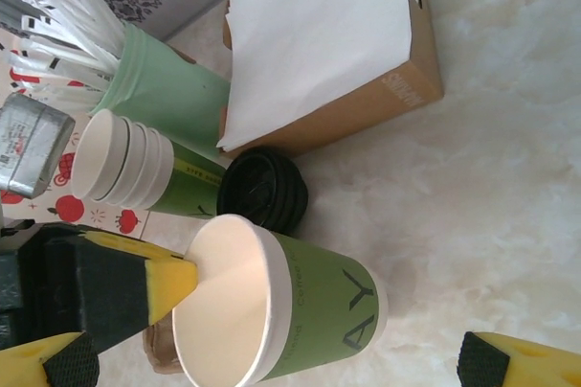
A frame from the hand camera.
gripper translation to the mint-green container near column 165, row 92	left 11.6 cm, then up 1.1 cm, then forward 33.8 cm
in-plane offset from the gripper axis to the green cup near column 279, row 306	right 0.1 cm, then down 3.4 cm
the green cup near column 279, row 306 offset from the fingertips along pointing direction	5.8 cm
